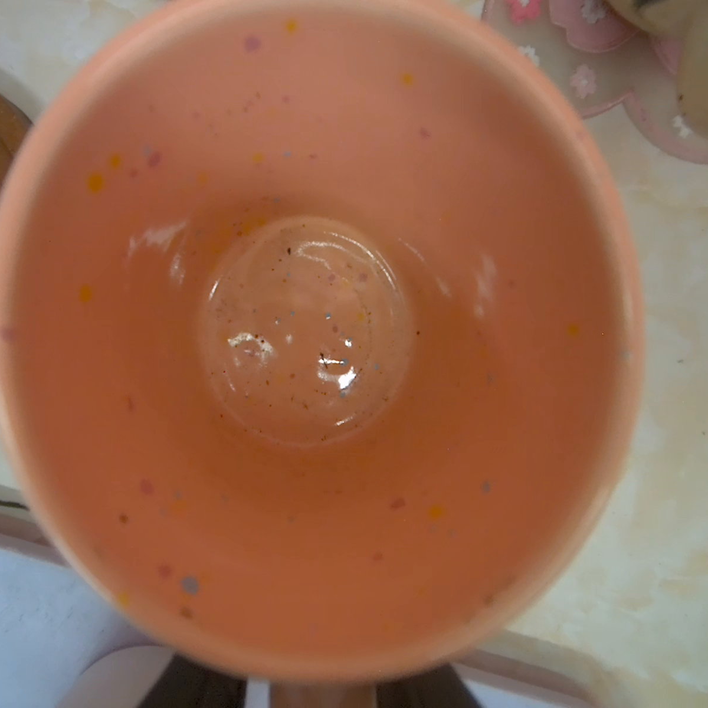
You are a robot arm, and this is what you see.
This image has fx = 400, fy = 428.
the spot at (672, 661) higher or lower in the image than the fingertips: Lower.
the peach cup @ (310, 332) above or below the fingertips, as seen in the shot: Above.
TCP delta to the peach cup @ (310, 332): 4 mm to the right, then 30 mm up, then 56 mm forward.
